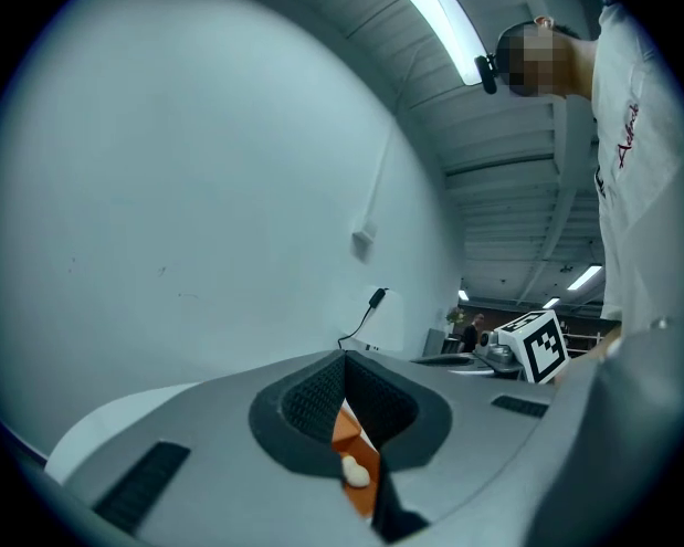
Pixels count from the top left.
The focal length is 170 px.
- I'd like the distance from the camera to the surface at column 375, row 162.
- 69.0 cm
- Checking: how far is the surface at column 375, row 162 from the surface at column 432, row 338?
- 129.0 cm
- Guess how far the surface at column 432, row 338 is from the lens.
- 119.4 cm
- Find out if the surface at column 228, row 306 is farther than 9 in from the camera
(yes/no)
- yes
